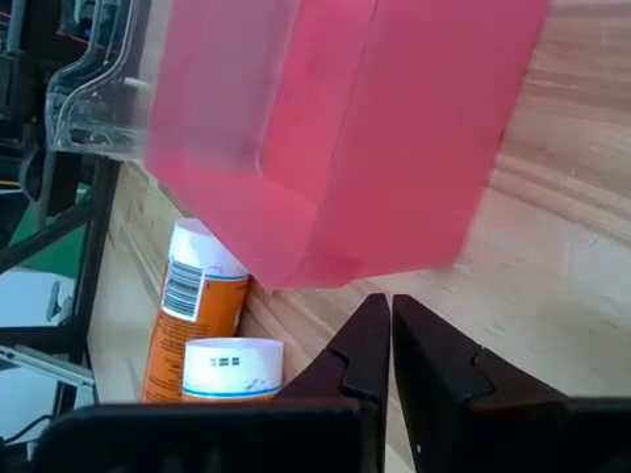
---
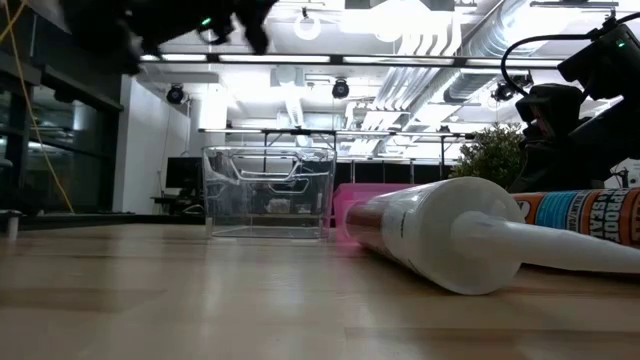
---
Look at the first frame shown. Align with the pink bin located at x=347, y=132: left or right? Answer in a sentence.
To center on the pink bin located at x=347, y=132, the arm must translate left.
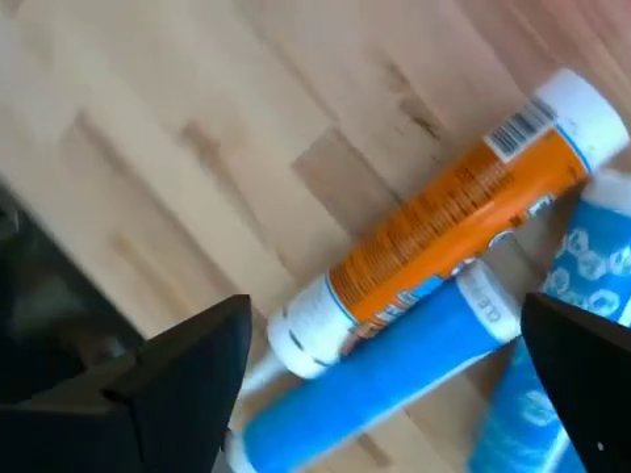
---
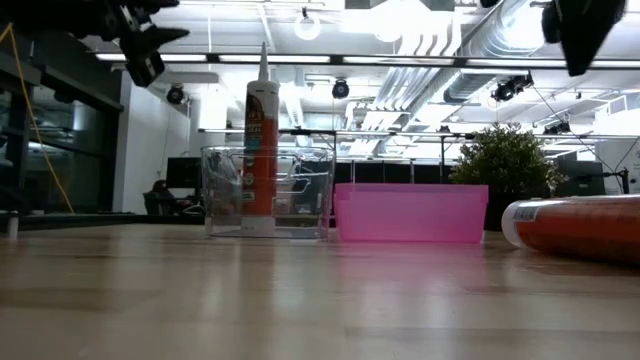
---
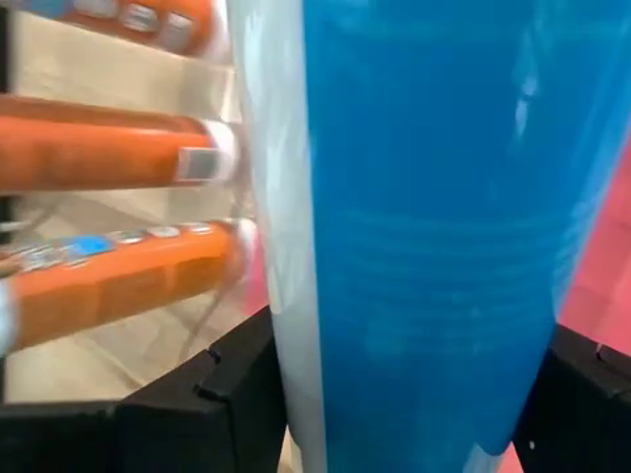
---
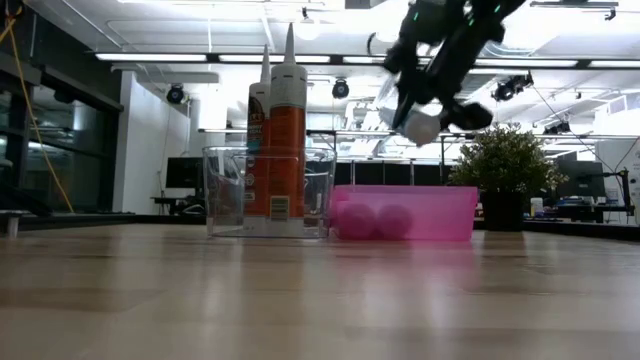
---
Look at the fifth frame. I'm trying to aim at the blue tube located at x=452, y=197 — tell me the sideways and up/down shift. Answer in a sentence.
For a straight-on approach to the blue tube located at x=452, y=197, shift the end effector 0.1 inches to the right and 1.6 inches up.
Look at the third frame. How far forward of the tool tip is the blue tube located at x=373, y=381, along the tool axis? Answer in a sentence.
Looking down the gripper's axis, the fingertips are behind the blue tube located at x=373, y=381 by 4.0 inches.
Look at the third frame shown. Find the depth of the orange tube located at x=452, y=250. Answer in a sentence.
The estimated depth of the orange tube located at x=452, y=250 from the camera is 8.3 inches.
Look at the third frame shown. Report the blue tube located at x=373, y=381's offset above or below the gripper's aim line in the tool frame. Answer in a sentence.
In the gripper's frame, the blue tube located at x=373, y=381 sits relative to its pointing line, up or down, at 4.3 inches down.
